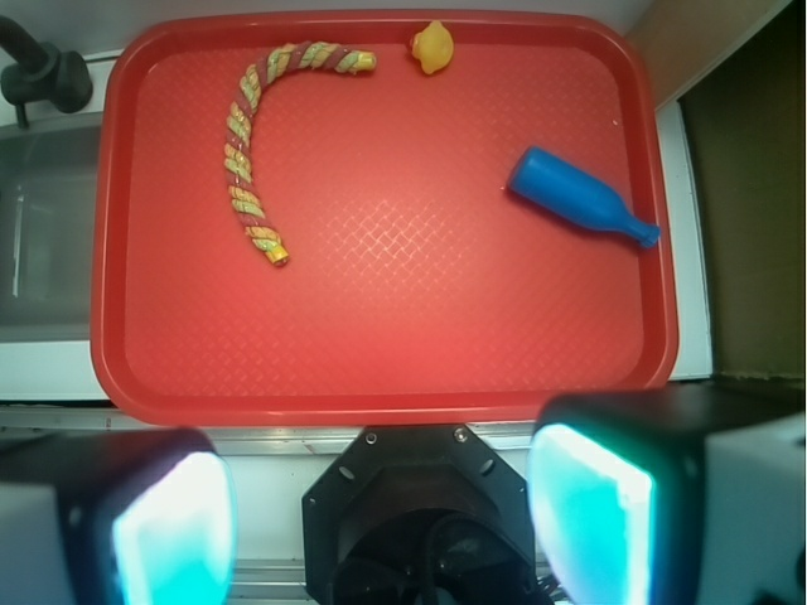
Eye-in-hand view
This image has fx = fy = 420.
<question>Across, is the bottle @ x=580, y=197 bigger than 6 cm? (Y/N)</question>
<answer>N</answer>
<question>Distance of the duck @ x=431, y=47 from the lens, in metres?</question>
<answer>0.293 m</answer>
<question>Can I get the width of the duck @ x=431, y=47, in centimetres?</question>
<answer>3.1 cm</answer>
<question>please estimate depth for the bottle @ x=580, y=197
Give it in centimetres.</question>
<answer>27.9 cm</answer>
